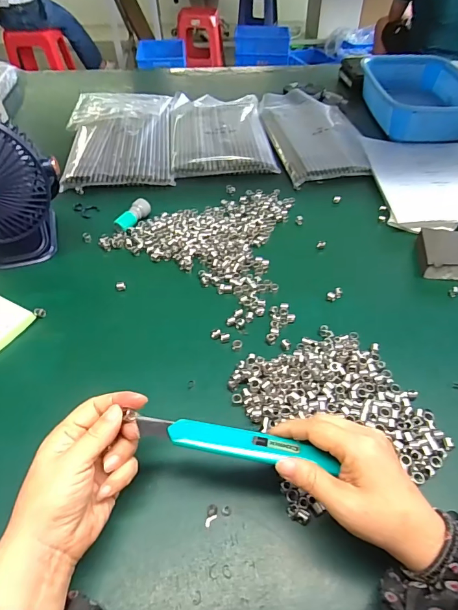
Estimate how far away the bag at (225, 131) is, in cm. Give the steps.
Opposite edges: (170, 166), (279, 167)
Real span ~ 21.1 cm
Span in the image = sqrt((279 - 170)**2 + (167 - 166)**2) = 109 px
Focal length ~ 390 px
Depth = focal length * real span / span in the image = 390 * 21.1 / 109 = 75.5 cm
